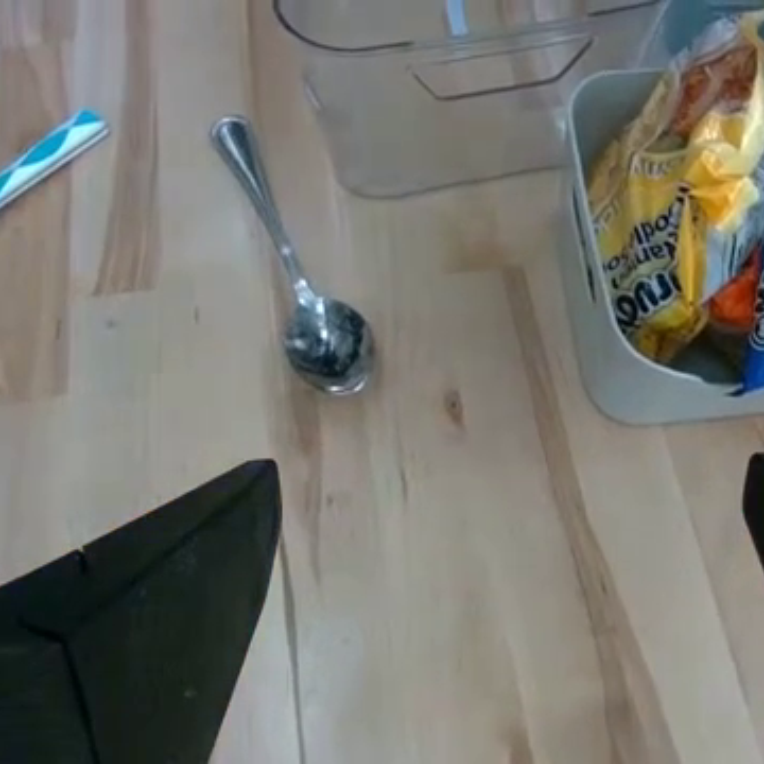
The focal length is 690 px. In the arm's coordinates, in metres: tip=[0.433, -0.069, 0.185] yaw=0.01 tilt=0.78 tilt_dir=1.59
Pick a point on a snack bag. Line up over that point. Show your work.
Snack bag: pixel (678, 183)
Spot straight below the gripper: (495, 610)
Gap right in the picture ≈ 0.065 m
Gap up in the picture ≈ 0.136 m
Picture right, in the arm's axes = (cos(yaw), sin(yaw)) = (cos(0.01), sin(0.01)) = (1.000, 0.010)
Picture up, in the arm's axes = (-sin(yaw), cos(yaw)) = (-0.010, 1.000)
Move = gap right × picture right + gap up × picture up = 0.065 × (1.000, 0.010) + 0.136 × (-0.010, 1.000) = (0.064, 0.137) m
Target = tip + move = (0.433, -0.069) + (0.064, 0.137) = (0.497, 0.068) m
Distance to move = √(0.064² + 0.137²) = 0.151 m
Lined up before moving (within 0.02 m)? 0.151 ≥ 0.02, so no
